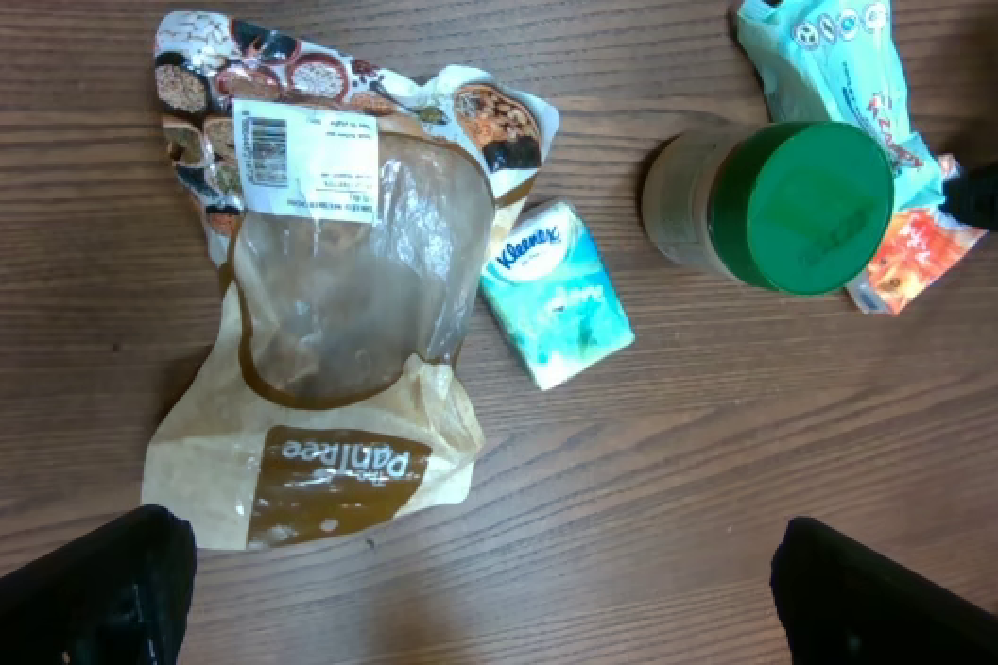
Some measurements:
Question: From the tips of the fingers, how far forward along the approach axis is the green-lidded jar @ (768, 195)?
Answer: About 15.3 centimetres.

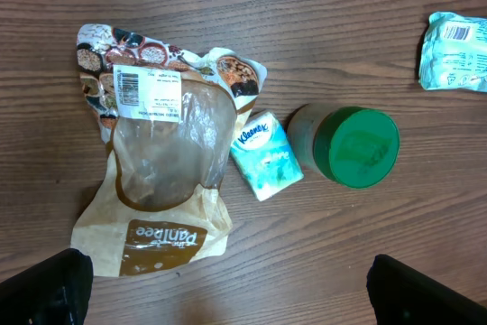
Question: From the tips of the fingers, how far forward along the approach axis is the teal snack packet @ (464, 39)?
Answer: About 26.4 centimetres.

